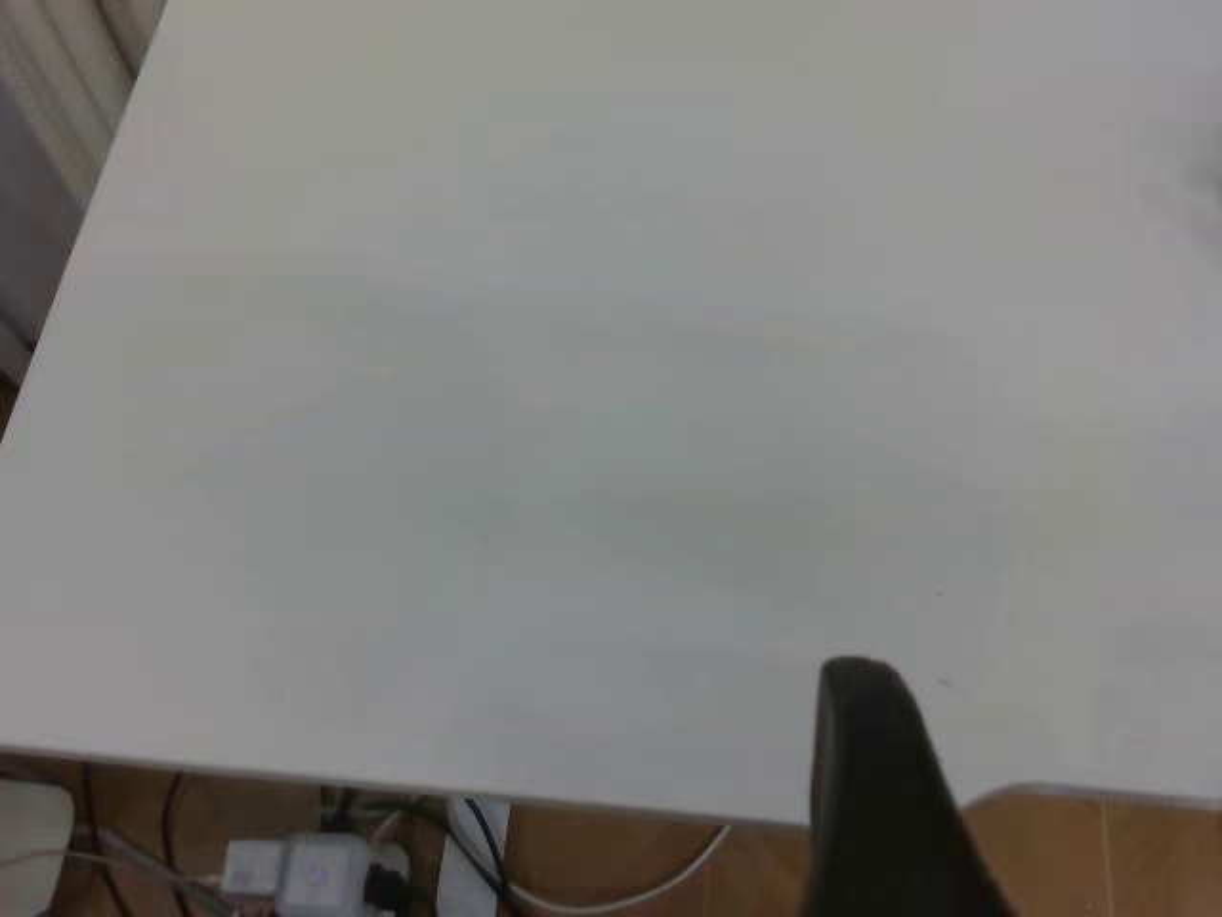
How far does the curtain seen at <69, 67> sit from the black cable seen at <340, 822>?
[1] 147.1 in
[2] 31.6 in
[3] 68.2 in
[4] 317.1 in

2

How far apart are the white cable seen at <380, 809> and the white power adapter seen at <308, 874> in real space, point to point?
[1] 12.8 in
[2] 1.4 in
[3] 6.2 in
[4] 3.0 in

3

